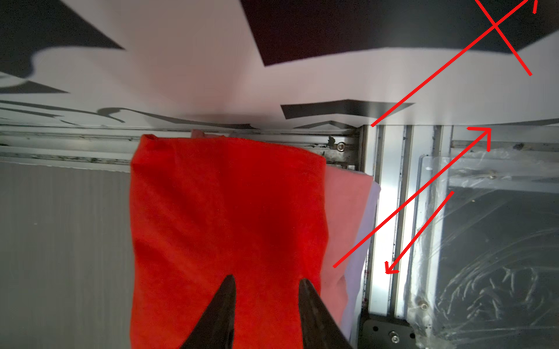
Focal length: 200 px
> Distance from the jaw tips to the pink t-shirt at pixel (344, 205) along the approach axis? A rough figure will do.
4 inches
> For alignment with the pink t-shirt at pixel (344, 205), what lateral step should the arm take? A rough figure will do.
right 3 inches
